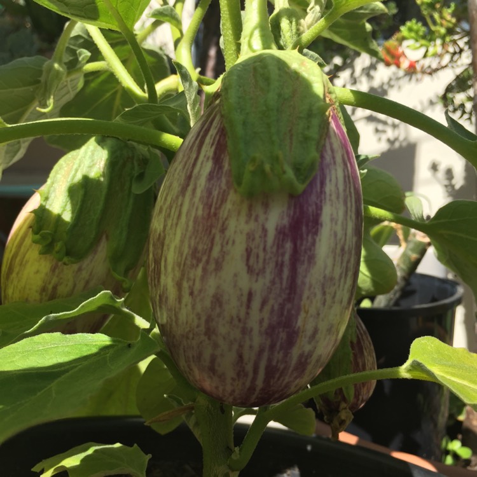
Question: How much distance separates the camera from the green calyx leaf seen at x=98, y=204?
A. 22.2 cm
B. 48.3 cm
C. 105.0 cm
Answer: B

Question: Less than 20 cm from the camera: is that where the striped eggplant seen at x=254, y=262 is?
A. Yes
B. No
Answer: B

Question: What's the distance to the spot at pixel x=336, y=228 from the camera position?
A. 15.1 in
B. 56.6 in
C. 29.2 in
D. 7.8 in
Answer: A

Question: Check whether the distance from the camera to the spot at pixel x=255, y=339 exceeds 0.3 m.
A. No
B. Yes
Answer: B

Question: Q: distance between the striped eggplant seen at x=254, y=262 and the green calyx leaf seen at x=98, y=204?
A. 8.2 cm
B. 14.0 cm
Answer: B

